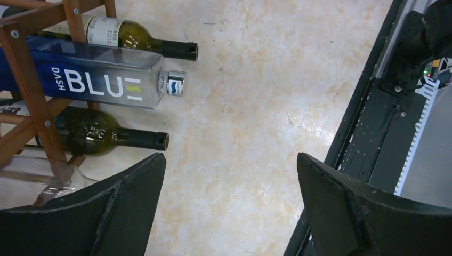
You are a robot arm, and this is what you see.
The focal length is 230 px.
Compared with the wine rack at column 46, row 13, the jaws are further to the right in the image.
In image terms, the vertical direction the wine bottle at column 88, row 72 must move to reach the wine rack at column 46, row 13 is up.
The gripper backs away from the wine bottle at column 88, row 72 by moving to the right.
